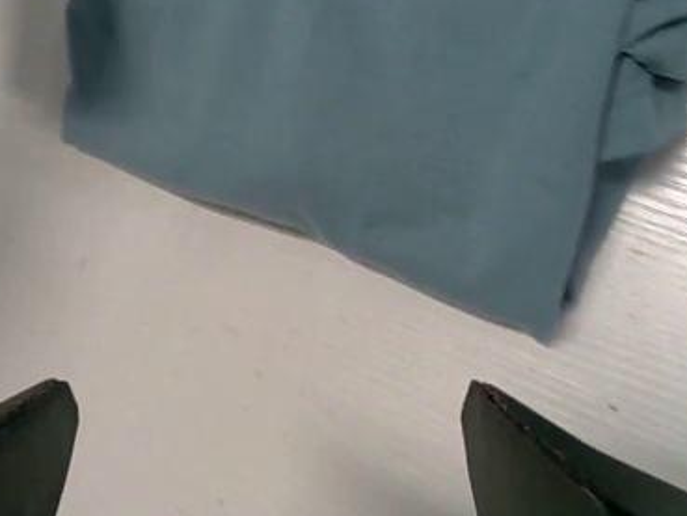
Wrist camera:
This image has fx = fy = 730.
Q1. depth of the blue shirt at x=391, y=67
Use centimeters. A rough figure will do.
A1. 29 centimeters

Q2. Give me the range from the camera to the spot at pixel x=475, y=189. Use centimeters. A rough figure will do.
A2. 27 centimeters

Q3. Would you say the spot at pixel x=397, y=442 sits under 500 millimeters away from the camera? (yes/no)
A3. yes

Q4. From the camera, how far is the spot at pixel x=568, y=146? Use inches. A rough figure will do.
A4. 9 inches

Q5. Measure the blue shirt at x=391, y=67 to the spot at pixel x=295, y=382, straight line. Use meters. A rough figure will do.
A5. 0.13 meters

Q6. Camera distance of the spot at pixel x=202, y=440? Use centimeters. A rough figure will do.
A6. 33 centimeters

